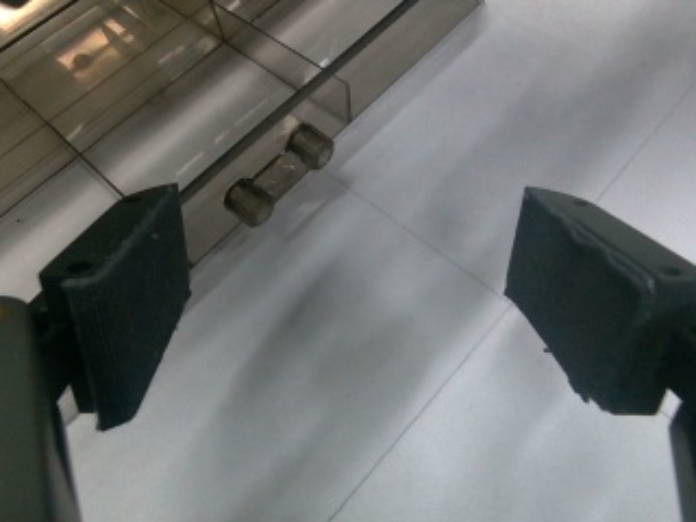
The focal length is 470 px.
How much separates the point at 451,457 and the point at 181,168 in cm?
11.9

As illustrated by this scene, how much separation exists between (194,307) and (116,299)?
6.8cm

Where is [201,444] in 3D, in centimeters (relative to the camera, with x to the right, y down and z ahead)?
(-3.6, 4.5, 11.4)

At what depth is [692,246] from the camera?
0.131 m

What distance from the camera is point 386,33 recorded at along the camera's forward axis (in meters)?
0.161

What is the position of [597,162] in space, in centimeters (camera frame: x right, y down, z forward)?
(7.3, -2.9, 14.4)

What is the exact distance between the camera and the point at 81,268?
0.203 ft

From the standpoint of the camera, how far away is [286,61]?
0.172 metres

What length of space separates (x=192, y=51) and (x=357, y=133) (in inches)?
3.10

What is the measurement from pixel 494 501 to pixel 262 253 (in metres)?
0.086

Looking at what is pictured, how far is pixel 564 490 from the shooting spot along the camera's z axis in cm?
10.6

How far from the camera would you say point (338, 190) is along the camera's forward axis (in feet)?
0.478

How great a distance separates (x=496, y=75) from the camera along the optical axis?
16.2 cm

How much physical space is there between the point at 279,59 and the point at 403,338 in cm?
11.4

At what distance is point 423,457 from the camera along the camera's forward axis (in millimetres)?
111

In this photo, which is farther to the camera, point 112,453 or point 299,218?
point 299,218

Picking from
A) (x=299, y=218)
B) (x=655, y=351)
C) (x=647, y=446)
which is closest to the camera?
(x=655, y=351)

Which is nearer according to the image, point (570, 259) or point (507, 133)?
point (570, 259)

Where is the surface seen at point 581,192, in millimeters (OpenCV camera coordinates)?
(67, -20, 140)

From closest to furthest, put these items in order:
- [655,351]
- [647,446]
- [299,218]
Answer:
[655,351] → [647,446] → [299,218]

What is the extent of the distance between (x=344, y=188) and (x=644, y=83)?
0.337 ft

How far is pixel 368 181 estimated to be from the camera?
14.6 centimetres

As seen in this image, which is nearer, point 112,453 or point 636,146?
point 112,453
